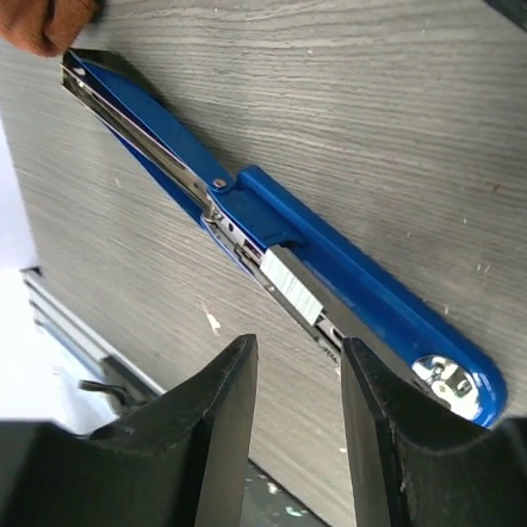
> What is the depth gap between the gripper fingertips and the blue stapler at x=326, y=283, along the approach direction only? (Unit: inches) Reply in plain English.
Around 1.8 inches forward.
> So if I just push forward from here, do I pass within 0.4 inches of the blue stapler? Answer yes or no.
no
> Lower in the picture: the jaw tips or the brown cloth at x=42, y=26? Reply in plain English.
The jaw tips are lower in the picture.
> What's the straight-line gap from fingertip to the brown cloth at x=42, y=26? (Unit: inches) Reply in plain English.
9.5 inches.
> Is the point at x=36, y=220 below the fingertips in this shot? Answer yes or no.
No.
